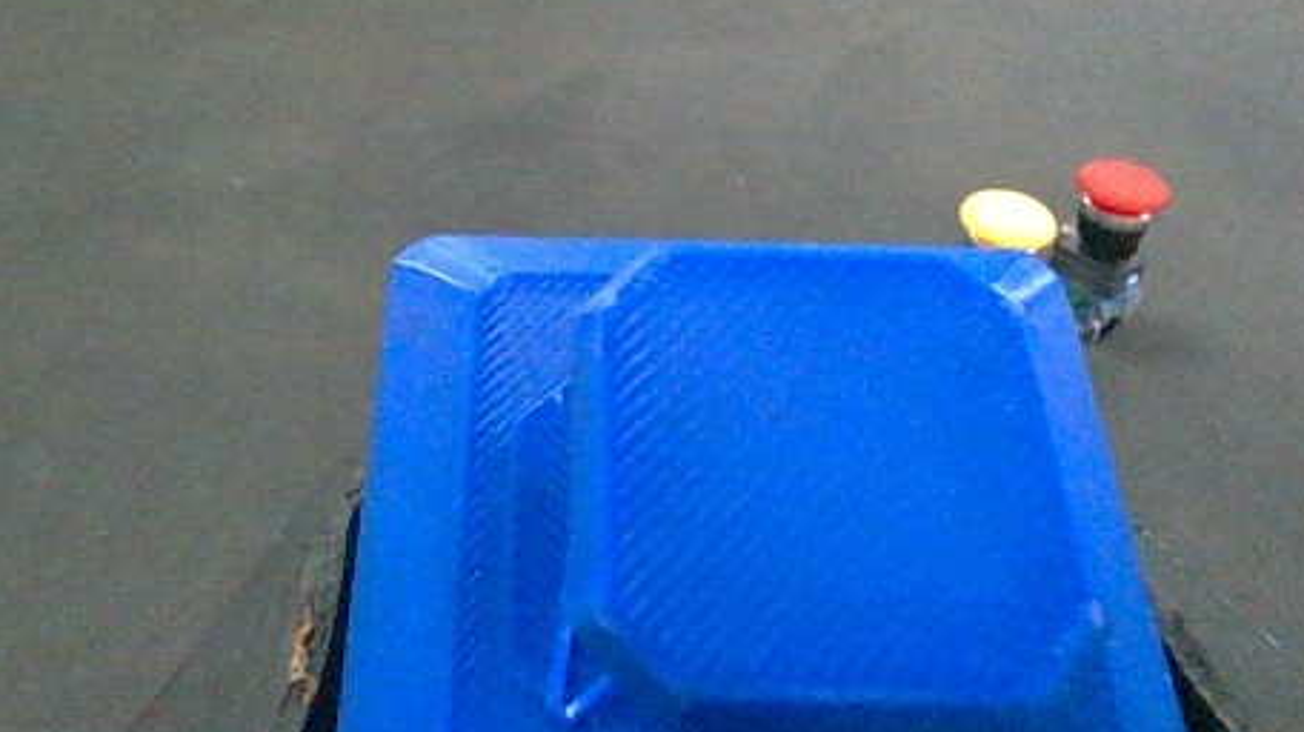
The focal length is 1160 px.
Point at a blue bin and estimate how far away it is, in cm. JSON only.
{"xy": [750, 547], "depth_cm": 6.5}
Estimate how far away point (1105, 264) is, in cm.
53.2
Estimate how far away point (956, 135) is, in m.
0.727
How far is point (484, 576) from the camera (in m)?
0.070
